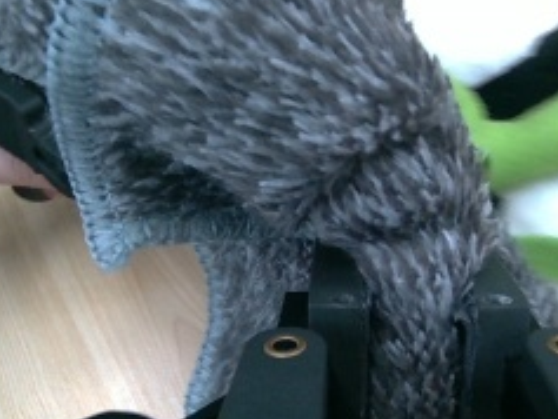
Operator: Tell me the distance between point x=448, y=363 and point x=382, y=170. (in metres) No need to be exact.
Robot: Close to 0.03 m.
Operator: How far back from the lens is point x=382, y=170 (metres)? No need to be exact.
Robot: 0.08 m, roughly.
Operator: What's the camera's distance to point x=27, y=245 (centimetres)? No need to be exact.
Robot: Its depth is about 32 cm.
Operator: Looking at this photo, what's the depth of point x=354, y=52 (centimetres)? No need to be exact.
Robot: Close to 8 cm.
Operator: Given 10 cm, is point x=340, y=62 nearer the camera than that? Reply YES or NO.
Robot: YES
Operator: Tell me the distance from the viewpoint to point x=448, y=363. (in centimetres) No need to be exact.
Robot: Depth: 8 cm.
